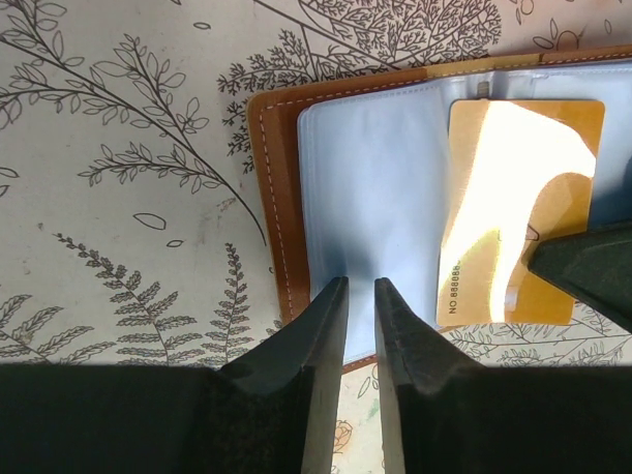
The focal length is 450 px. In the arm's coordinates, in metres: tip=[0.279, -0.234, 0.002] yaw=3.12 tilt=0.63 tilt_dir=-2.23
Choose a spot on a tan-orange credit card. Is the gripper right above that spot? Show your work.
Tan-orange credit card: pixel (523, 143)
Going straight down, the gripper lands at: (358, 284)
Gap right in the picture ≈ 0.059 m
Gap up in the picture ≈ 0.045 m
Picture right, in the arm's axes = (cos(yaw), sin(yaw)) = (cos(3.12), sin(3.12)) = (-1.000, 0.022)
Picture up, in the arm's axes = (-sin(yaw), cos(yaw)) = (-0.022, -1.000)
Move = gap right × picture right + gap up × picture up = 0.059 × (-1.000, 0.022) + 0.045 × (-0.022, -1.000) = (-0.060, -0.044) m
New position = tip + move = (0.279, -0.234) + (-0.060, -0.044) = (0.219, -0.278) m
Distance to move = √((-0.060)² + (-0.044)²) = 0.074 m
Lined up (within 0.02 m)? 0.074 ≥ 0.02, so no
